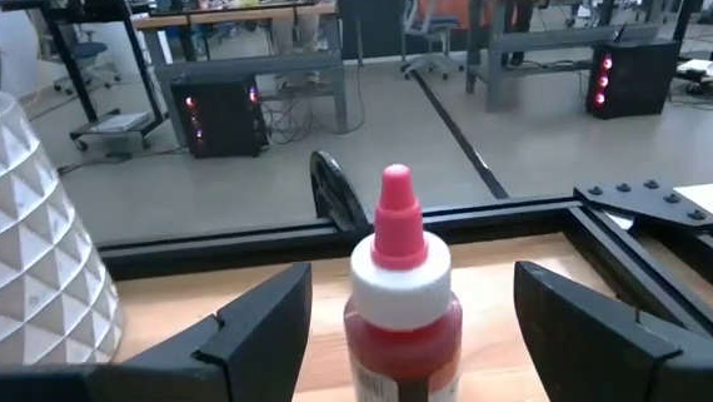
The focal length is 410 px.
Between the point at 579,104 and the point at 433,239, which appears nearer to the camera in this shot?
the point at 433,239

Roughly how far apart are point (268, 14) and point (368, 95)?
3.988ft

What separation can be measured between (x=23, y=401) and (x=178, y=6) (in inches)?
120.35

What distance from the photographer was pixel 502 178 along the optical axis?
2012mm

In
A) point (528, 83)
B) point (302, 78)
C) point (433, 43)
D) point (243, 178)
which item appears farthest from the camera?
point (433, 43)

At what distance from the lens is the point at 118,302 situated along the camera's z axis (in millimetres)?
225

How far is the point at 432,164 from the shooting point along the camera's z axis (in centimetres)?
223.3

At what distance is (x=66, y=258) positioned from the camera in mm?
180

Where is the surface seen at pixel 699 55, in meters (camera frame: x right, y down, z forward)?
(2.907, -1.231, 3.245)

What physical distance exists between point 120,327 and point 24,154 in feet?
0.328

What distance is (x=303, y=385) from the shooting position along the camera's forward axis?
0.609ft

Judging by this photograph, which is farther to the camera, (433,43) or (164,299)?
(433,43)

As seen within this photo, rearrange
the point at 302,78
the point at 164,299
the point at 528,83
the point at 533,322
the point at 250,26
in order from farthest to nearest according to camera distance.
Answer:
1. the point at 528,83
2. the point at 302,78
3. the point at 250,26
4. the point at 164,299
5. the point at 533,322

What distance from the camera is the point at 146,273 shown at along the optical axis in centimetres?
26.4

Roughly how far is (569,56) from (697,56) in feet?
3.748

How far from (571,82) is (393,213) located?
386.5 cm

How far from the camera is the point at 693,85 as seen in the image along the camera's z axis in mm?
2976

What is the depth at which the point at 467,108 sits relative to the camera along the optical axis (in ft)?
9.846

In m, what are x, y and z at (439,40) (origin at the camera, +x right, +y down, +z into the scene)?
(0.840, -1.604, 4.026)

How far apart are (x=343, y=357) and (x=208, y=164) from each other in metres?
2.622

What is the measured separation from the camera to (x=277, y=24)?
8.965 ft

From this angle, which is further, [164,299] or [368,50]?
[368,50]

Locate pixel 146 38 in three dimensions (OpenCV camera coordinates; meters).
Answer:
(-1.352, -1.052, 2.696)
